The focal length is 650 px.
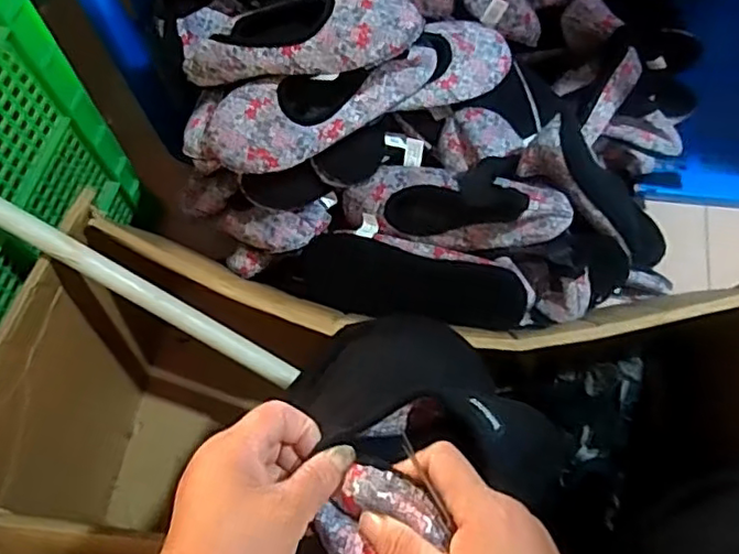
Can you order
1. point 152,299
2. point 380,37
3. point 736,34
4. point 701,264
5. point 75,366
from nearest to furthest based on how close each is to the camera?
point 380,37, point 152,299, point 75,366, point 701,264, point 736,34

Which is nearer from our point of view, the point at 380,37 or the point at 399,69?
the point at 380,37

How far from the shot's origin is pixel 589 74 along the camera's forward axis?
0.844 meters

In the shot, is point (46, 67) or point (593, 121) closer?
point (46, 67)

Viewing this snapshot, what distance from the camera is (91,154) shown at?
780 millimetres

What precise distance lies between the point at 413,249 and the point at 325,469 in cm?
37.1

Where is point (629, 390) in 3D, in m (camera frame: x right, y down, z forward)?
(0.301, 0.128, 0.776)

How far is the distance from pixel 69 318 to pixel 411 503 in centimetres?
51.0

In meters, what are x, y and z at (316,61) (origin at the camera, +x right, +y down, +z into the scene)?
(-0.052, -0.214, 0.620)

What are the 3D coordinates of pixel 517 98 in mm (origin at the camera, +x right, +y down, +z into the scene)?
(178, -217, 765)

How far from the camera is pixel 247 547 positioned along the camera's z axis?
323mm

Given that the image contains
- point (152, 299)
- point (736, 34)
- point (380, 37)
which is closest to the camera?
point (380, 37)

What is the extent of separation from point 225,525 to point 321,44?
1.479ft

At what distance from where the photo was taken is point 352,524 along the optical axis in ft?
1.189

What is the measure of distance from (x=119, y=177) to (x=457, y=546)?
0.700 metres

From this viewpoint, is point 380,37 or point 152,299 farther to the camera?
point 152,299

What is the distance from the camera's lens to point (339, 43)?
60.7 centimetres

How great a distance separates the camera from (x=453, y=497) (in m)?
0.333

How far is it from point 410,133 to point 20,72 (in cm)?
42.8

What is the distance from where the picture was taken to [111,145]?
0.819m

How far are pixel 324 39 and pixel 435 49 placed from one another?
150 millimetres

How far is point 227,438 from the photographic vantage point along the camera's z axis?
1.160ft

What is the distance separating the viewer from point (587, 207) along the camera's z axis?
687 millimetres
